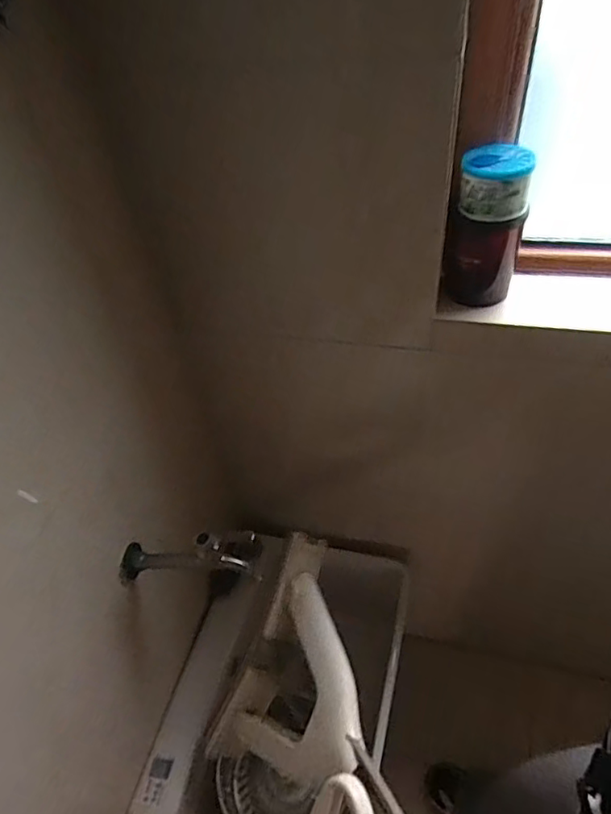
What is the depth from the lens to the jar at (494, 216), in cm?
57.2
